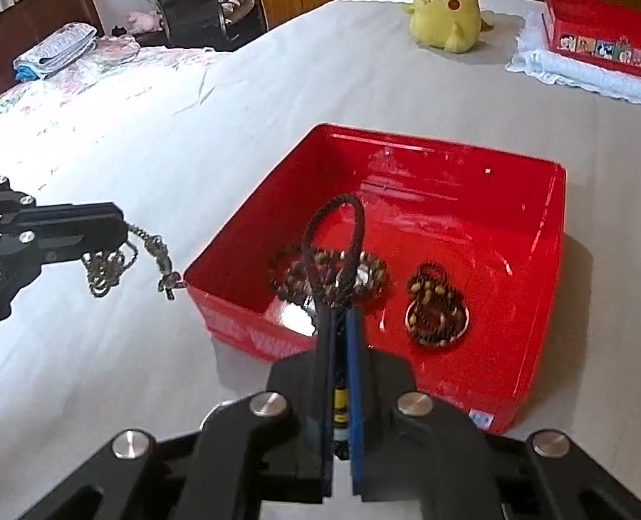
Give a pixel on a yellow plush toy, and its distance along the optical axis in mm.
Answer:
(445,14), 608 mm

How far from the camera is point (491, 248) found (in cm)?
37.1

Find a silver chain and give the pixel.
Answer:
(110, 262)

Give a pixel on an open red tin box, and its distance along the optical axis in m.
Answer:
(252, 326), 0.289 m

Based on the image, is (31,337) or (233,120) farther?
(233,120)

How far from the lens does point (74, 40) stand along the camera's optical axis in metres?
1.840

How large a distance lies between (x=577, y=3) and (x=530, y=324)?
717mm

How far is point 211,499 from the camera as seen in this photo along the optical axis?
60 mm

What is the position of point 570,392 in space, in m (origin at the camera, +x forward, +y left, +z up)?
(0.266, -0.176, -0.099)

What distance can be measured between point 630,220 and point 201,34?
2441 millimetres

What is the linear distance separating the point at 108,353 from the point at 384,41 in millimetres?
691

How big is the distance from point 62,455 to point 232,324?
187mm

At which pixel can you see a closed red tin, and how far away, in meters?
(611,43), 0.520 meters

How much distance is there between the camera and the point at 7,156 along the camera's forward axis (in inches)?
56.04

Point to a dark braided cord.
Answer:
(333, 216)

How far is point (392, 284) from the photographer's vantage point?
1.190ft

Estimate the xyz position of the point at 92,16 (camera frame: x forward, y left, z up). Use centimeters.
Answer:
(216.6, 147.2, 148.2)

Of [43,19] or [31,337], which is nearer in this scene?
[31,337]

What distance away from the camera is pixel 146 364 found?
1.110 ft

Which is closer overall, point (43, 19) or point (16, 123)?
point (16, 123)

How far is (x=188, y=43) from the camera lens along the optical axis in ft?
7.423

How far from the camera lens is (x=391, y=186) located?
44.0 centimetres
